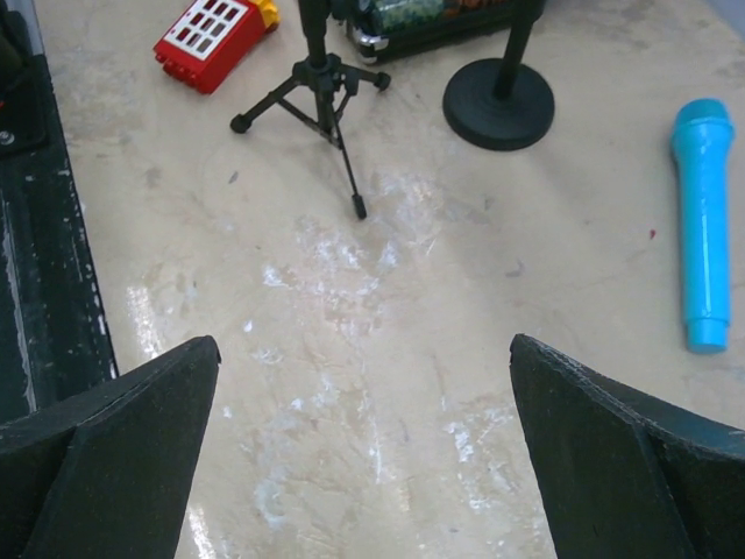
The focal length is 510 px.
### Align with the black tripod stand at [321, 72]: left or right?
Left.

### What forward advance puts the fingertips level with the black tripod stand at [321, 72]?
About 31.6 centimeters.

